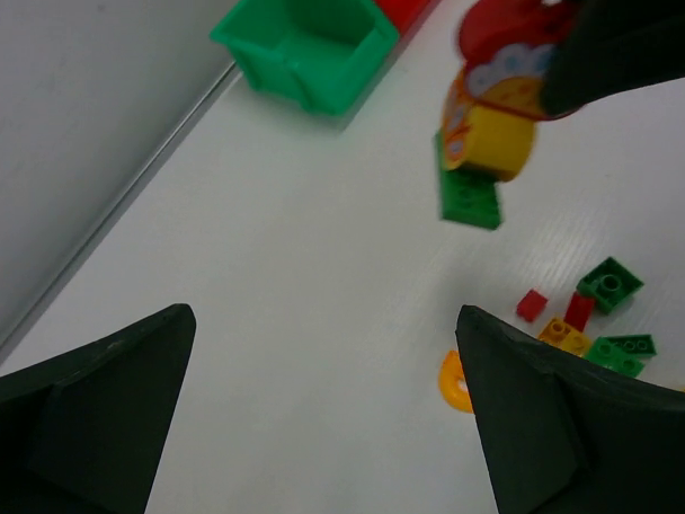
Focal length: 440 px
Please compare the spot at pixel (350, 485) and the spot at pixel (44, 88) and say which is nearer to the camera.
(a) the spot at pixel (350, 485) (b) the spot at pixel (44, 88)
a
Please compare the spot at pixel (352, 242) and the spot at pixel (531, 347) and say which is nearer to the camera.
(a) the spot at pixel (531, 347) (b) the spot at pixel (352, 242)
a
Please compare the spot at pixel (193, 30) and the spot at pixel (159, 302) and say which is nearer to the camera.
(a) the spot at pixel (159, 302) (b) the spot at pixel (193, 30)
a
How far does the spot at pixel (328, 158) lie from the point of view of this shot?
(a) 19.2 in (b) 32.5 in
a
